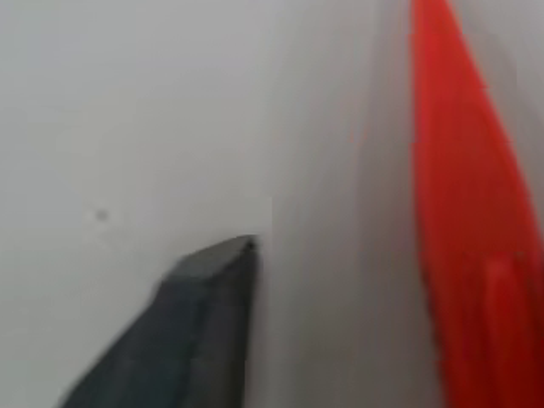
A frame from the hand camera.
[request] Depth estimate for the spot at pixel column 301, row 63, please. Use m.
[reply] Close to 0.121 meters.
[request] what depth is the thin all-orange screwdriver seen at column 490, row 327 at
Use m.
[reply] It's roughly 0.089 meters from the lens.
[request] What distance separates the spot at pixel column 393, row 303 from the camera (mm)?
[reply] About 99 millimeters from the camera.
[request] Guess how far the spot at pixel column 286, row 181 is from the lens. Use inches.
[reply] 4.4 inches from the camera.
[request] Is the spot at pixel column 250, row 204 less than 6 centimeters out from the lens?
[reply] Nope
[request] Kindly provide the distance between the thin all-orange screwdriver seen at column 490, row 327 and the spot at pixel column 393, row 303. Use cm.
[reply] Around 1.6 centimeters.
